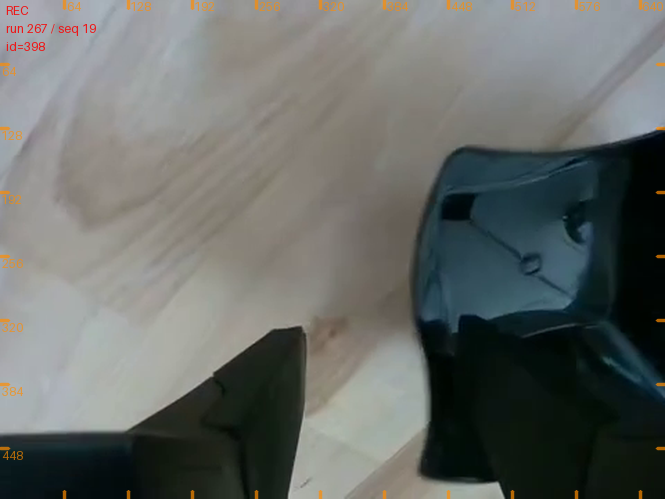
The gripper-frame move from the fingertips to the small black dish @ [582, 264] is 5 cm right, 1 cm up and 1 cm forward.
